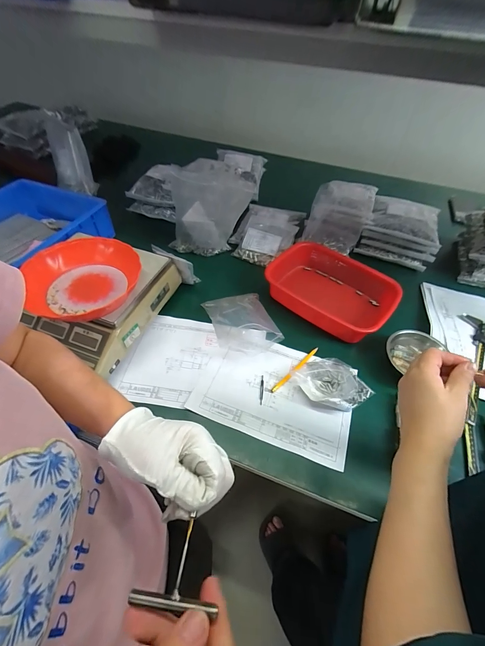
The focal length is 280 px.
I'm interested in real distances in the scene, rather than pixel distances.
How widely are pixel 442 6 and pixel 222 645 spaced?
594 millimetres

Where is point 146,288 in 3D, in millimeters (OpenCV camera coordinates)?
(-195, -70, 577)

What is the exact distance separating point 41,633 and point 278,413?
0.409 m

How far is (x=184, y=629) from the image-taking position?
168mm

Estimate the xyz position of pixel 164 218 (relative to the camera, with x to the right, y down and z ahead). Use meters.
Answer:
(-0.238, -0.318, 0.865)

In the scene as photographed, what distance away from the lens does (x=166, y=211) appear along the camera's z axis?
2.765ft

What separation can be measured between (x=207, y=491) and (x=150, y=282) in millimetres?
455

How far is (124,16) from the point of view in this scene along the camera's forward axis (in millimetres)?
382

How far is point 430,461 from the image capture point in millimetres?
249

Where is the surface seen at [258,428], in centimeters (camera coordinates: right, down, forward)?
(2.9, 19.0, 51.4)

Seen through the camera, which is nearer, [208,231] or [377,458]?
[377,458]

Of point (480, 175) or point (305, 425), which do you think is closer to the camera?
point (305, 425)

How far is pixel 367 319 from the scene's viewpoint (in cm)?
71.3

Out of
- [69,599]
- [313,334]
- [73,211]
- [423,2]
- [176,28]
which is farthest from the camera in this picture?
[73,211]

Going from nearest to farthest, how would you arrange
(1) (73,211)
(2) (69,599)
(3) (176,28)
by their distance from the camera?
(2) (69,599), (3) (176,28), (1) (73,211)

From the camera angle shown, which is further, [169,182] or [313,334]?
[169,182]

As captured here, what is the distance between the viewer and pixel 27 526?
0.168 meters

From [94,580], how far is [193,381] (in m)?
0.349

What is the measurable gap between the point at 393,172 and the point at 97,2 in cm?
100.7

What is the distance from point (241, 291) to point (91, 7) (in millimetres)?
521

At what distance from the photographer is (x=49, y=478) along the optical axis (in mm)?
189

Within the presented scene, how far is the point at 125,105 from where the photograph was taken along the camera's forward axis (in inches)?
46.68

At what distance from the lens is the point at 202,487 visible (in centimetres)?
21.7
